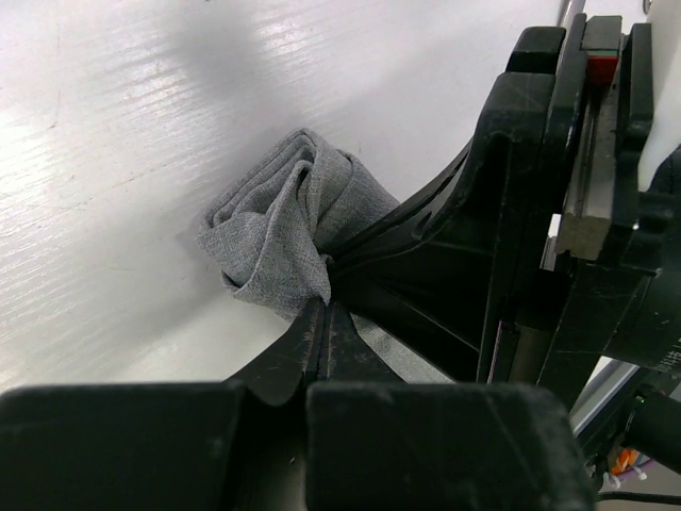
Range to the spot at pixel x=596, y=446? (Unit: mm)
414 millimetres from the camera.
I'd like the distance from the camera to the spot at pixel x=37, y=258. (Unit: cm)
I'd say 13.7 centimetres.
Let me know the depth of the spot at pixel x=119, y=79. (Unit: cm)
Close to 13.7 centimetres.
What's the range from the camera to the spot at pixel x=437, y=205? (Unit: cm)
Its depth is about 11.9 centimetres.
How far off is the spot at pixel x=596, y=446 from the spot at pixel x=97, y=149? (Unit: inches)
Just about 19.3 inches.
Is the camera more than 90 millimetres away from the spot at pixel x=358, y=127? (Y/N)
Y
